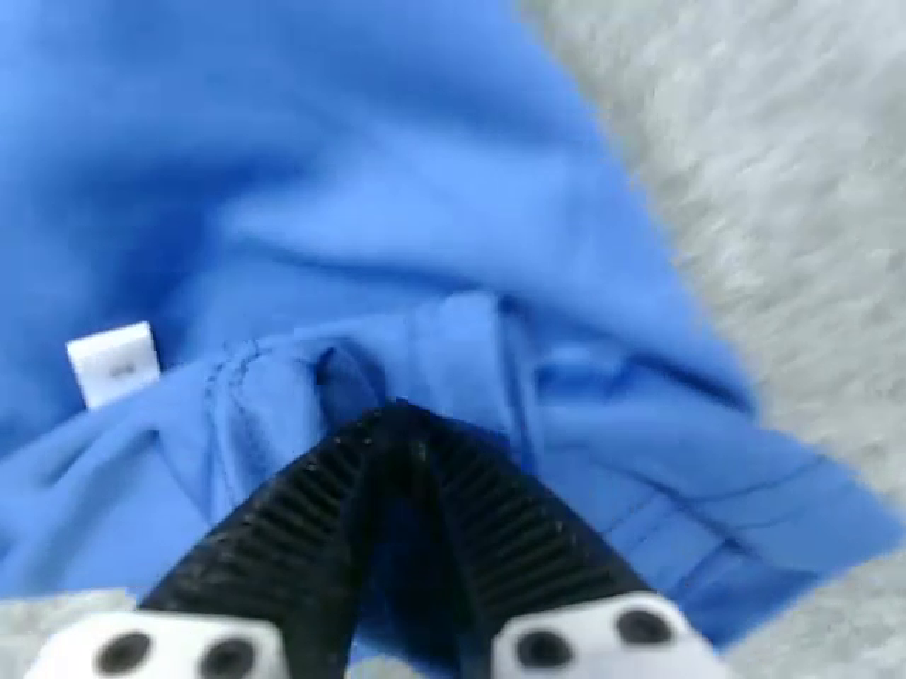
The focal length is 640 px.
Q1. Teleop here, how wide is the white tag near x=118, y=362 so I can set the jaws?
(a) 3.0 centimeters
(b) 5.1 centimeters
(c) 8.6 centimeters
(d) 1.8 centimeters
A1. d

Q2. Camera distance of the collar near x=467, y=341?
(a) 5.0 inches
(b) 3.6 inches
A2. a

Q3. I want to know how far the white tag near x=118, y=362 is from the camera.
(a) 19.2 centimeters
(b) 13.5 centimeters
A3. b

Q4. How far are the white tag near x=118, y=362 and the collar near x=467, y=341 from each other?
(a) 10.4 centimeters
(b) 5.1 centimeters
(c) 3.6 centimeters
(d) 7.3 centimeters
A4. d

